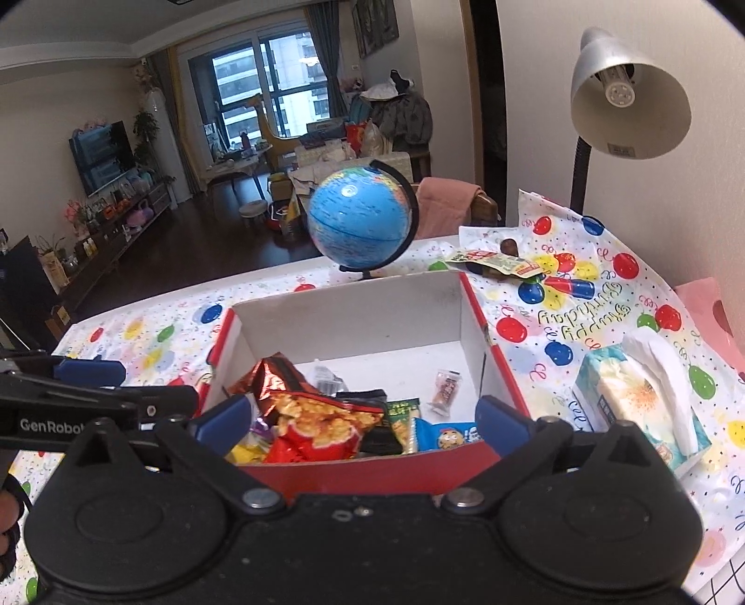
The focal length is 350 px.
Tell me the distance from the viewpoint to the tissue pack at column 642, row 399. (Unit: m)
Its depth is about 0.232 m.
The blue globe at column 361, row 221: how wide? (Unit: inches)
I'd say 5.8 in.
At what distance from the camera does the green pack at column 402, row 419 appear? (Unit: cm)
Roughly 34.8 cm.
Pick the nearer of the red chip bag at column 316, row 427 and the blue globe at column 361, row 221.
Should be the red chip bag.
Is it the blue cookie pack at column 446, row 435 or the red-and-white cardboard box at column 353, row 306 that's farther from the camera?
The red-and-white cardboard box, it's more distant.
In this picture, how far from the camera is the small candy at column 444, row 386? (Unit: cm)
I'd estimate 37.6 cm.
